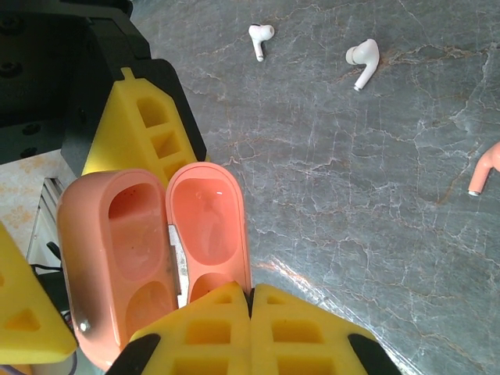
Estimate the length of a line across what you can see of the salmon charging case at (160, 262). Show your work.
Real size ≈ 5.0 cm
Edges: (66, 275), (247, 251)
Size in pixels = √((247 - 66)² + (275 - 251)²) = 183 px
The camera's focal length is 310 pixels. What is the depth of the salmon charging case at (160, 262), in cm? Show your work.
Distance = focal length · real size / size in pixels = 310 · 5.0 / 183 = 8.5 cm
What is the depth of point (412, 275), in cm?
19.1
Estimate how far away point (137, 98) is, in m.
0.10
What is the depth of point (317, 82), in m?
0.24
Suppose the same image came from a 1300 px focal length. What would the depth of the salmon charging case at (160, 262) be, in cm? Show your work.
Distance = focal length · real size / size in pixels = 1300 · 5.0 / 183 = 35.5 cm
